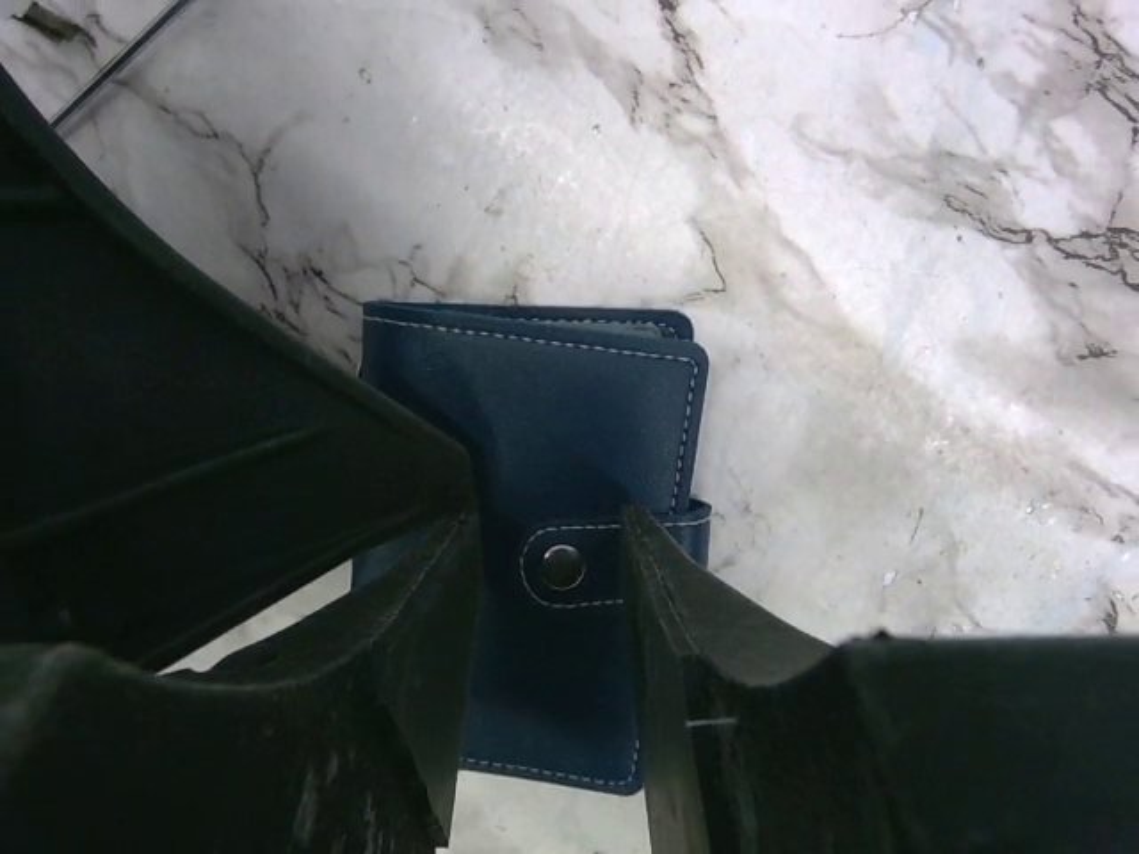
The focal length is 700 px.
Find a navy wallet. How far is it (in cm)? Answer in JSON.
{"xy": [572, 404], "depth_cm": 14.8}
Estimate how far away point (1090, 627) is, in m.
0.16
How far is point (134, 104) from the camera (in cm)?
16.0
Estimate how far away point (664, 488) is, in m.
0.15
